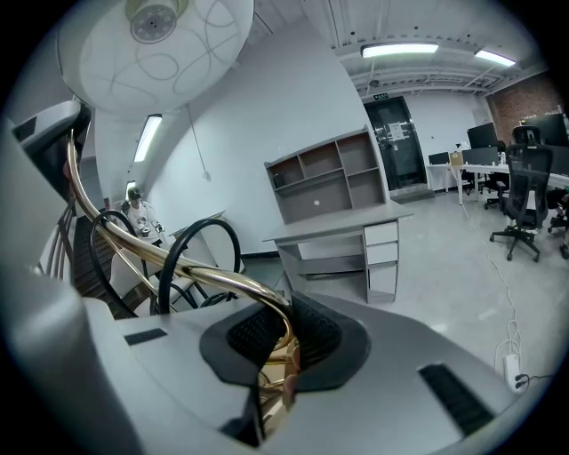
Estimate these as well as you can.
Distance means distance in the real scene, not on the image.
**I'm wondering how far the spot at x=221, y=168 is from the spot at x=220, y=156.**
0.14 meters

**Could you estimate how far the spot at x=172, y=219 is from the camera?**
2.47 meters

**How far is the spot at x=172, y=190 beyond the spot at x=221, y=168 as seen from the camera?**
0.61 meters

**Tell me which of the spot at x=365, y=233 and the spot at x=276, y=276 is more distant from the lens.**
the spot at x=276, y=276

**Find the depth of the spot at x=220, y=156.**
1.42 meters

